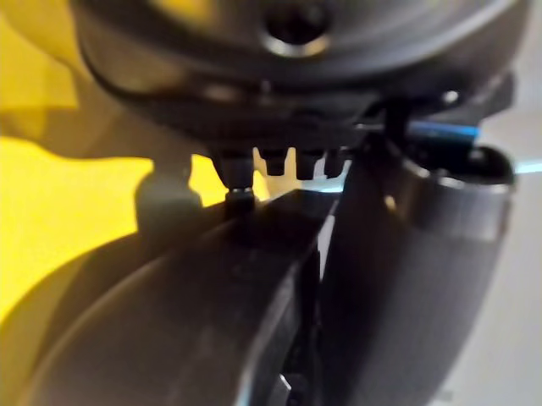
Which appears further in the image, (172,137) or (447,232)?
(172,137)

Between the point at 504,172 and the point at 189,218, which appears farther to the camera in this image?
the point at 189,218

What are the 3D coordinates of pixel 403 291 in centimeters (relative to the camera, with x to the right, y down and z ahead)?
(2.3, 1.4, 4.8)

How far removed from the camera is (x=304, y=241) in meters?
0.071

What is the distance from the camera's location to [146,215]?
7.8 centimetres

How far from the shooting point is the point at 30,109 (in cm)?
5.0

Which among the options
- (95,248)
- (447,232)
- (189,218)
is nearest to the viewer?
(447,232)

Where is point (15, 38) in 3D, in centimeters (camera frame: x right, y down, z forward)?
(-5.0, -3.4, 4.5)

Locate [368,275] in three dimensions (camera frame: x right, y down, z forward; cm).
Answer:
(1.8, 1.2, 5.2)

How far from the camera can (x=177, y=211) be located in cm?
8.5

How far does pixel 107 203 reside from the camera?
68 millimetres

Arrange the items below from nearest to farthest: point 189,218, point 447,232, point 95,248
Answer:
point 447,232
point 95,248
point 189,218

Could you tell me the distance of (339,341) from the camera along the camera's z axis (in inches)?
2.48

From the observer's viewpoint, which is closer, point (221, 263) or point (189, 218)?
point (221, 263)

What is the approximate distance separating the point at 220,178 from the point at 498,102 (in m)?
0.085

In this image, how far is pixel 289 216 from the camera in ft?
0.274

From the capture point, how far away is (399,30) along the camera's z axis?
0.037 metres

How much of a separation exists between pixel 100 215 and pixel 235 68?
0.053 m

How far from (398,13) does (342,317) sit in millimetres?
59

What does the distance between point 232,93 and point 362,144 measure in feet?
0.096

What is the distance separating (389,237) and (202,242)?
0.047 meters

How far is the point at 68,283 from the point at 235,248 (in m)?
0.041

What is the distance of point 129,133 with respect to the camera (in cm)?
7.0
